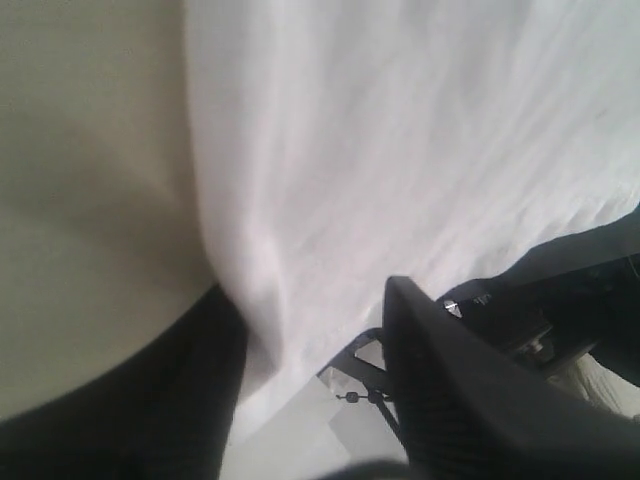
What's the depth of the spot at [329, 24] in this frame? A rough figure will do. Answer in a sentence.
The depth is 79 millimetres.
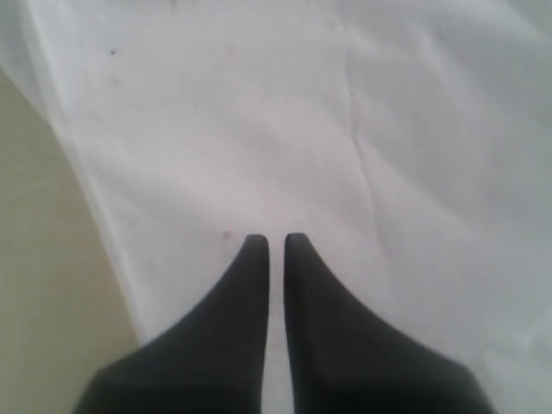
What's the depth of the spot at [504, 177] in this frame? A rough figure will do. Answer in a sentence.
The depth is 185 millimetres.
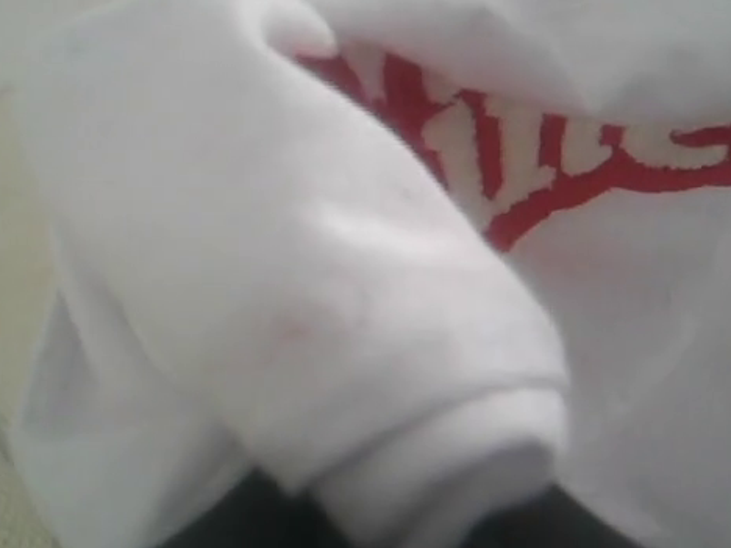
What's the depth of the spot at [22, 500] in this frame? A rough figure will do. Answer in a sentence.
The depth is 342 millimetres.
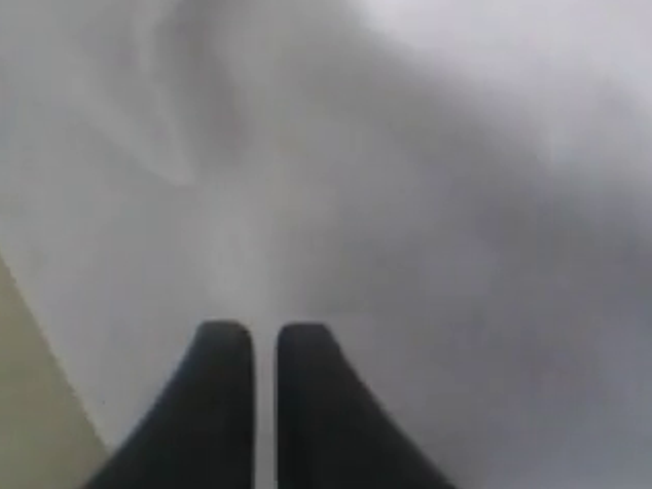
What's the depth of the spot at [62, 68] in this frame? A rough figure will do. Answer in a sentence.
The depth is 144 millimetres.
